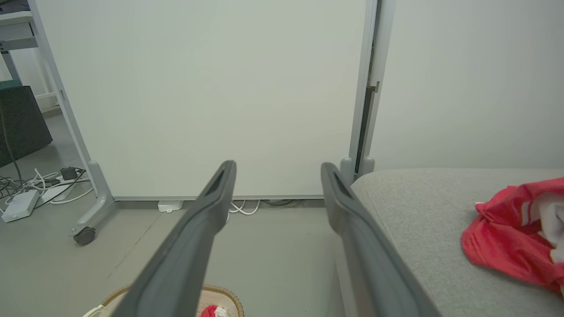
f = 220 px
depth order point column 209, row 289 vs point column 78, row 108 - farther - point column 78, row 108
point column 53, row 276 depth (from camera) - 63.0 cm
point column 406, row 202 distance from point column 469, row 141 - 58.3 cm
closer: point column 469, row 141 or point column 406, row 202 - point column 406, row 202
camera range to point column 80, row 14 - 59.1 cm
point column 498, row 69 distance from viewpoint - 61.5 cm
